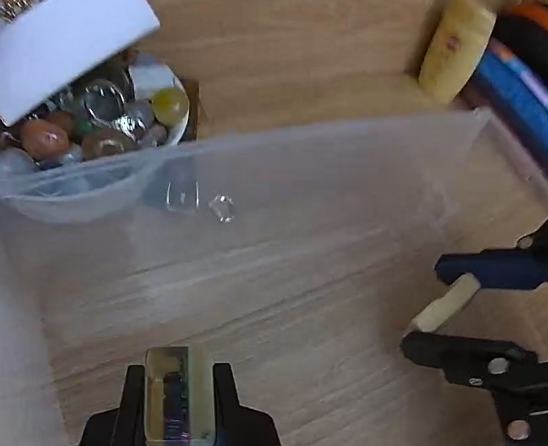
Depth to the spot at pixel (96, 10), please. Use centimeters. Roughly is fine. Approx. 13 centimeters.
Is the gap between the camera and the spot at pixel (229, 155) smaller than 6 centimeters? No.
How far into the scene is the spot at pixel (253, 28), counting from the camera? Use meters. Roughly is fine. Approx. 0.26 meters.
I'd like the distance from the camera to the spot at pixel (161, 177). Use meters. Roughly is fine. Approx. 0.15 meters.
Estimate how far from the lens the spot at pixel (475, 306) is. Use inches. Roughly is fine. Approx. 9 inches.
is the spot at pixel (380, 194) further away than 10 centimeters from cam Yes.
